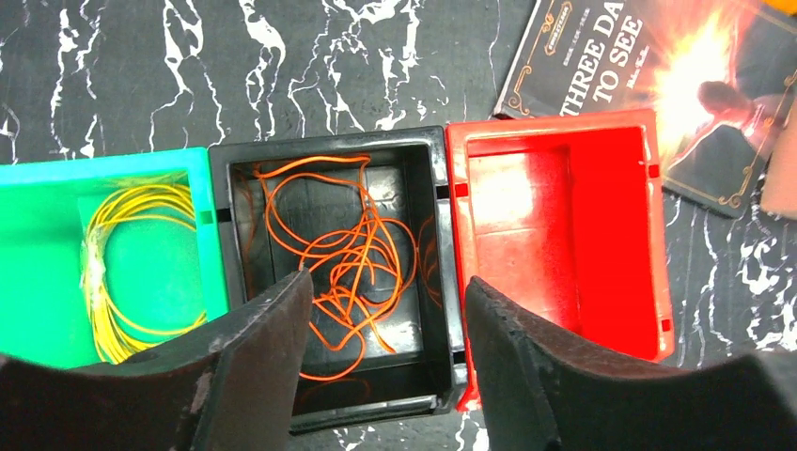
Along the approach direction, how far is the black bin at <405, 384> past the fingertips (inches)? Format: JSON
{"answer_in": 0.4}
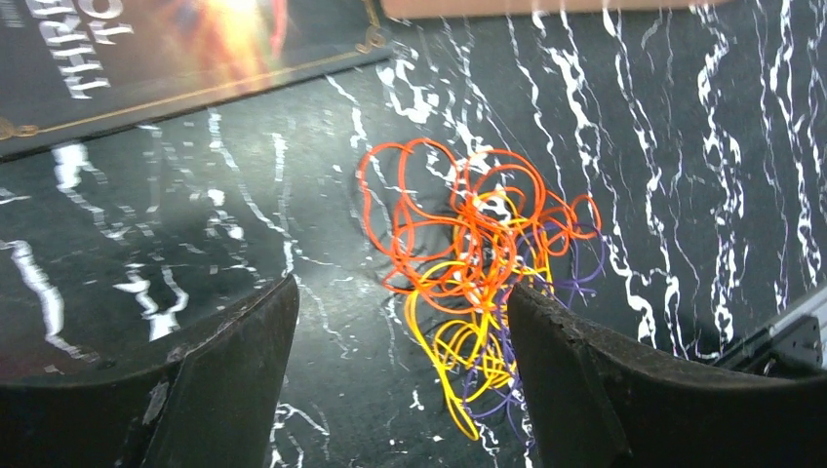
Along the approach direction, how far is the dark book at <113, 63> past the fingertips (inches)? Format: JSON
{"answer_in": 4.3}
